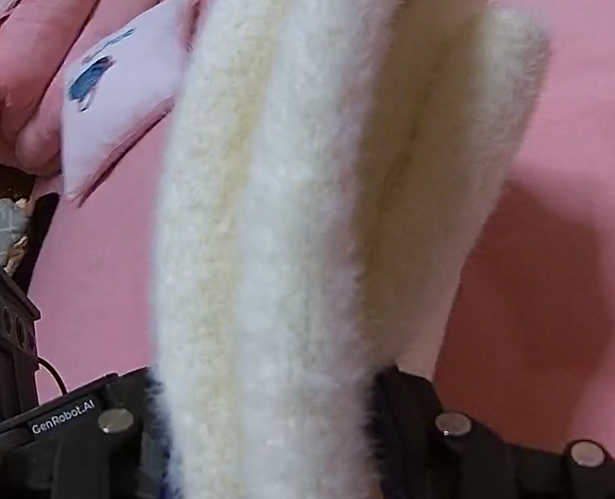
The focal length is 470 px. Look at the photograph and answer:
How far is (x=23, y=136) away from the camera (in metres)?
1.181

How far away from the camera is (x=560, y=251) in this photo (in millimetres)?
255

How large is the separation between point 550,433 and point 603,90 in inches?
8.57

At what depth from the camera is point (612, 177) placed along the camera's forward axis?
0.239 metres

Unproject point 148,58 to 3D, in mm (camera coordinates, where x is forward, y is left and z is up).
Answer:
(945, 355, 423)

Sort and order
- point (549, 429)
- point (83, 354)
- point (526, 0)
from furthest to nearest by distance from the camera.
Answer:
1. point (83, 354)
2. point (526, 0)
3. point (549, 429)

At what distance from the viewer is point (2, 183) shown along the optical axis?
4.369ft

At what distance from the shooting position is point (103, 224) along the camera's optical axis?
0.940 metres

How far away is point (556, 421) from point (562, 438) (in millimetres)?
11

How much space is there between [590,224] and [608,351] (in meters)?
0.077

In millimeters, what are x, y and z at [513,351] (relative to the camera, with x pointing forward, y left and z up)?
(257, -123, -63)

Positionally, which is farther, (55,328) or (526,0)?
(55,328)

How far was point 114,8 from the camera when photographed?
130.5 centimetres

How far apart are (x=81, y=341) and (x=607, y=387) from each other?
0.857m

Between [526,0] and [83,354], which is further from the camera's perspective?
[83,354]

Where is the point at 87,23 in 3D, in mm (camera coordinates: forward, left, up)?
(1263, 710, 721)

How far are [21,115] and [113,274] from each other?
714 millimetres

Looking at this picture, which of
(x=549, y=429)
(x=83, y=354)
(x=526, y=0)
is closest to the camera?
(x=549, y=429)

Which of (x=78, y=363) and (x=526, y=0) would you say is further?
(x=78, y=363)

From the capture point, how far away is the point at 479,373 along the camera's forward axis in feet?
0.880

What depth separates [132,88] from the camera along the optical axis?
934mm

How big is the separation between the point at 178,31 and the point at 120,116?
0.255 meters

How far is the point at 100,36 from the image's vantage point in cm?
125.4
